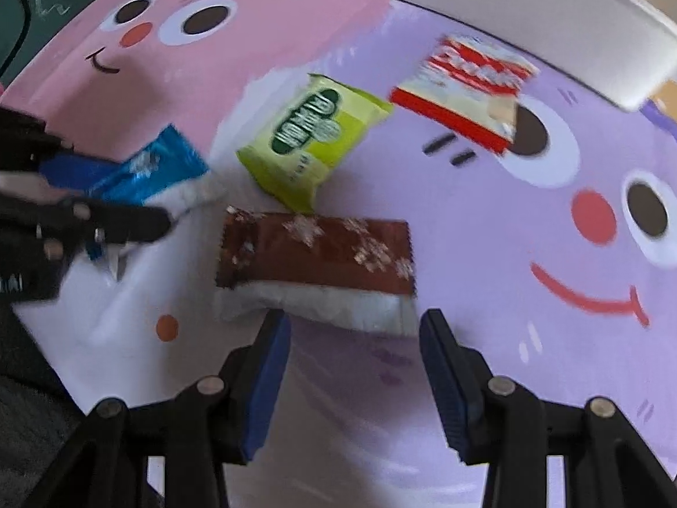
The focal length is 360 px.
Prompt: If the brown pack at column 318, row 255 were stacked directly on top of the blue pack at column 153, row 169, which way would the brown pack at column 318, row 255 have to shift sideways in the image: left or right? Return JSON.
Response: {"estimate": "left"}

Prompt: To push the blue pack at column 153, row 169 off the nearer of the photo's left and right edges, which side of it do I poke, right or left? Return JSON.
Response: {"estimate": "right"}

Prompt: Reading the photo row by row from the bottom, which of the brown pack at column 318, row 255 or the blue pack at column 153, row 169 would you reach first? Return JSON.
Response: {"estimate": "the brown pack"}

